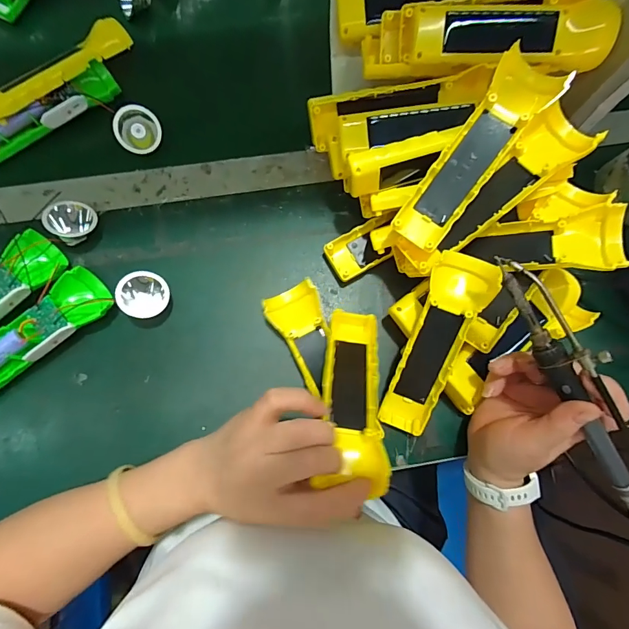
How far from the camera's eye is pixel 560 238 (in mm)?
307

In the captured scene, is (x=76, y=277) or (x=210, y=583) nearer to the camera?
(x=210, y=583)

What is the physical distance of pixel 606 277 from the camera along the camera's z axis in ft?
1.29

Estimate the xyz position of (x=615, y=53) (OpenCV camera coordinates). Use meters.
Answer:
(0.250, -0.216, 0.316)

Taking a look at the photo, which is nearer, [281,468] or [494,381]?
[281,468]

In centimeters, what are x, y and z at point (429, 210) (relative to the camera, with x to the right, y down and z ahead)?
(9.9, -8.9, 32.8)

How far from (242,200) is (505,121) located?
24.9 cm

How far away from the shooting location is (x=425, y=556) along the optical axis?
0.26 metres

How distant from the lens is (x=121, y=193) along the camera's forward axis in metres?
0.40

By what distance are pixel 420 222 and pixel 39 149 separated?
0.42m

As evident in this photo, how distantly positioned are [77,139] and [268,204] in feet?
0.77

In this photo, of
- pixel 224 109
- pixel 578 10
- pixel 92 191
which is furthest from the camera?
pixel 224 109

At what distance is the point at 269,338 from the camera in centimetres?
37.6

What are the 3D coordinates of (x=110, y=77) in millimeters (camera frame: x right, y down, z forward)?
(-227, -263, 423)

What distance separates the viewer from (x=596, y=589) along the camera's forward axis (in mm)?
767

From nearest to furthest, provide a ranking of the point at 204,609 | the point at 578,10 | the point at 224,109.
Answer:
the point at 204,609 < the point at 578,10 < the point at 224,109

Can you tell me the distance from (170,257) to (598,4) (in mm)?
431

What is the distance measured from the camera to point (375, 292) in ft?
1.28

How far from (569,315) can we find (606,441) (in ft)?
0.50

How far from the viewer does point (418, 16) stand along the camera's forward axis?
312 millimetres

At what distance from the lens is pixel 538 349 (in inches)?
10.58

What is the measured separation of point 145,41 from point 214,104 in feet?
0.33

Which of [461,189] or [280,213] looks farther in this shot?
[280,213]
